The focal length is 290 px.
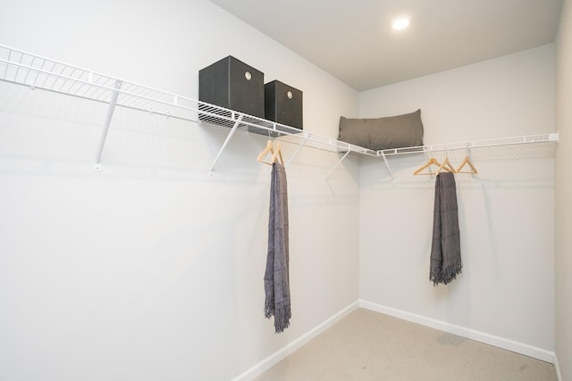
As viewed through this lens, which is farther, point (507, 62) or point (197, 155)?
point (507, 62)

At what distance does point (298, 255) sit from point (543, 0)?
2232 mm

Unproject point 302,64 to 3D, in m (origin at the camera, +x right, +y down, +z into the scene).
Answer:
(0.14, -1.04, 2.37)

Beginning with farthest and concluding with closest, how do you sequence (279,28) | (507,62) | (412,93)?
(412,93) → (507,62) → (279,28)

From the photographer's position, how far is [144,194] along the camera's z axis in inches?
55.7

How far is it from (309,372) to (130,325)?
1254 millimetres

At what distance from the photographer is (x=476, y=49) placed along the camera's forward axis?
221 centimetres

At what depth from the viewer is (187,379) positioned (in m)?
1.58

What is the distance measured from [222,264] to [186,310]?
0.32 meters

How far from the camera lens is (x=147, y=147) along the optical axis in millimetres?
1425

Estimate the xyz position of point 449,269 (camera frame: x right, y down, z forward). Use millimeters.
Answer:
(1301, 627, 2287)

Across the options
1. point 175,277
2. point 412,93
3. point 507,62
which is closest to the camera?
point 175,277

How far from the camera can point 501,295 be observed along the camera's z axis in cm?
233

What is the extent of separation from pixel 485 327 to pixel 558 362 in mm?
494

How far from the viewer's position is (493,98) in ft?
7.77

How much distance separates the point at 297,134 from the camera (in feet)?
6.72

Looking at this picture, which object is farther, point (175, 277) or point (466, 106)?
point (466, 106)

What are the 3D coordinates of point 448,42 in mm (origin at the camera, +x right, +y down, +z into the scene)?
(1196, -1094, 2113)

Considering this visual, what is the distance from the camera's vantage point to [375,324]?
269 cm

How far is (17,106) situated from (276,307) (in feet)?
4.71

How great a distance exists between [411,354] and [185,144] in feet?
7.27

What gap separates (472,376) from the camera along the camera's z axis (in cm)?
193

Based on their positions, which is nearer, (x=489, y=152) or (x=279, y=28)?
(x=279, y=28)
